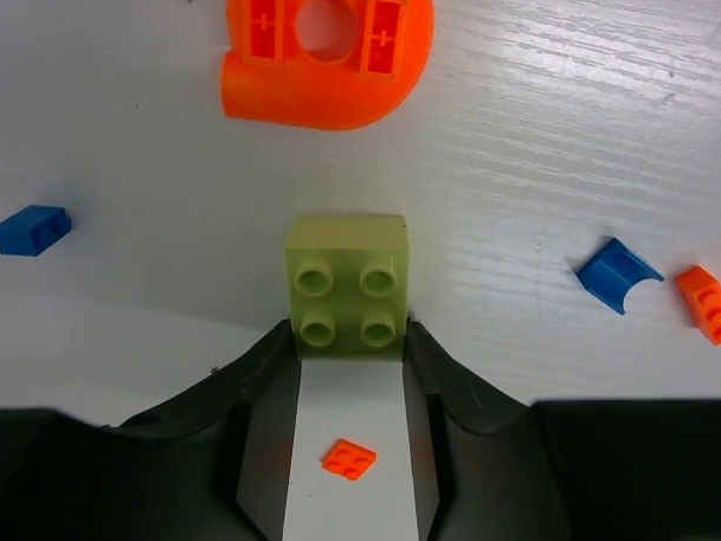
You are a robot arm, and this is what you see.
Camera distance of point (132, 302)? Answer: The camera is 14.9 cm from point (132, 302).
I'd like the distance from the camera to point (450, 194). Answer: Around 12.7 cm.
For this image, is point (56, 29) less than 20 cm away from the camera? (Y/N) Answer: Y
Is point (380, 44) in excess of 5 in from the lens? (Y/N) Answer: N
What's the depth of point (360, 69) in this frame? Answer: About 10.0 cm.
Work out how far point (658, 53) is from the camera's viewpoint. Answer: That's 10.8 cm.
